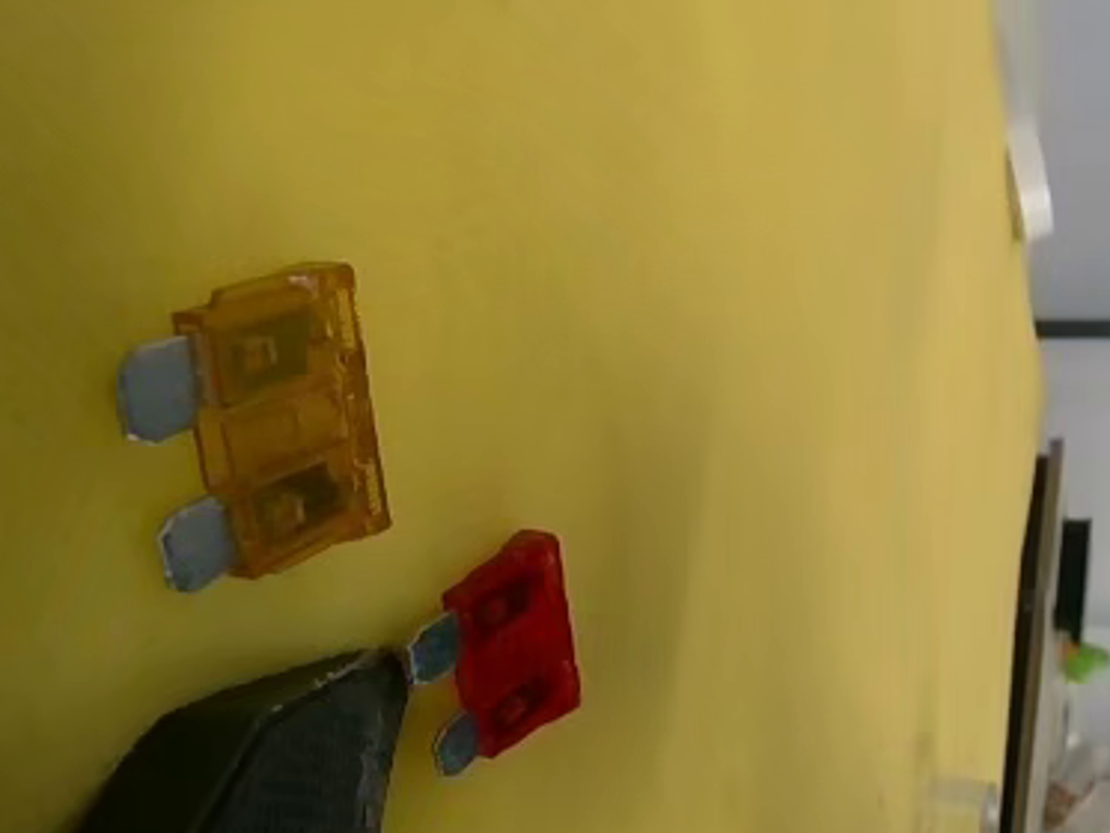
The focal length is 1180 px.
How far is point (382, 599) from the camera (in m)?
0.098
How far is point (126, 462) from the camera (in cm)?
7.4
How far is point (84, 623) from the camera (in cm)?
7.2
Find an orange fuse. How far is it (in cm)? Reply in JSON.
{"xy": [266, 426], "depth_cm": 8.1}
